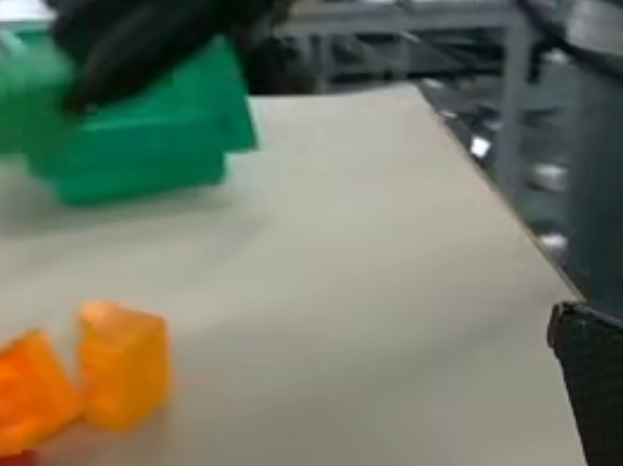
[request] How much distance separates the camera from point 121,398?
[reply] 29.8 cm
[request] Which object lies further away from the lens, point 602,339 or point 157,398?
[reply] Point 157,398
[request] is point 53,180 more distant from the lens than point 574,209
Answer yes or no.
[reply] No
[request] Say which is nearer to the lens: point 10,412 or point 574,150.
[reply] Point 10,412
